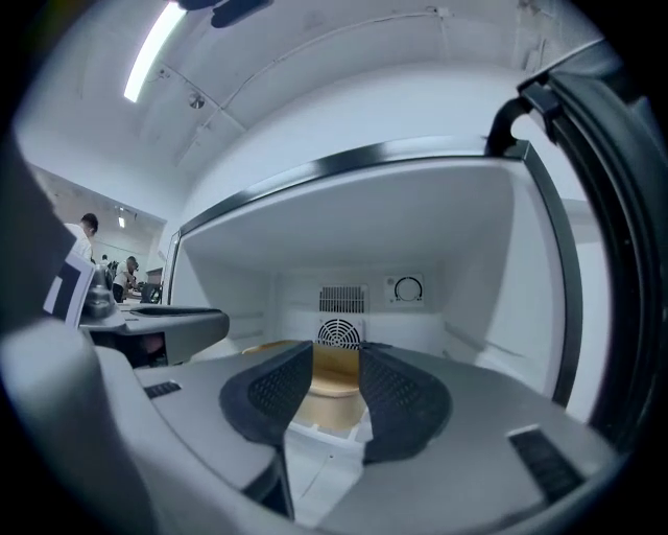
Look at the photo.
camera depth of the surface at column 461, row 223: 0.11 m
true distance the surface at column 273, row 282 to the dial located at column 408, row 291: 0.29 m
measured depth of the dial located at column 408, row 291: 0.25 m
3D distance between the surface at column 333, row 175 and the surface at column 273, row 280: 0.32 m
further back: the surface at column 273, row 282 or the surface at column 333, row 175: The surface at column 273, row 282
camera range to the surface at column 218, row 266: 0.24 m
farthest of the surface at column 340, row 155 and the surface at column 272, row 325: The surface at column 272, row 325
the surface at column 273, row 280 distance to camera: 0.36 m
